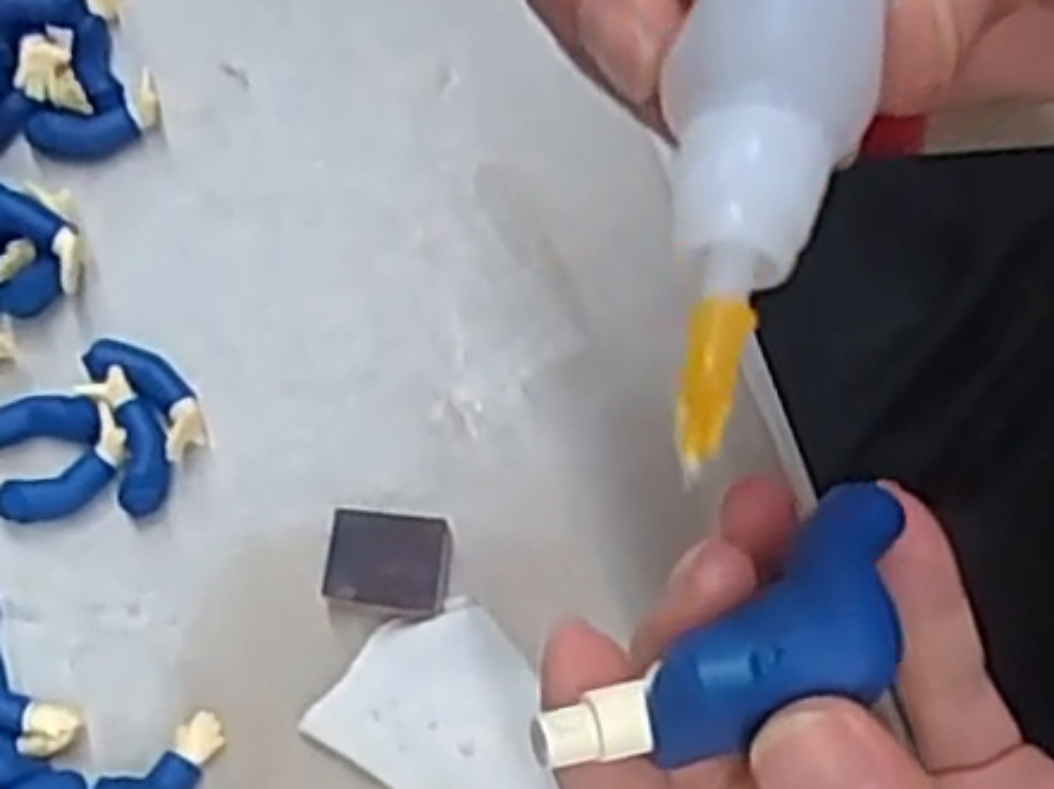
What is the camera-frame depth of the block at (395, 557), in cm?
27.4
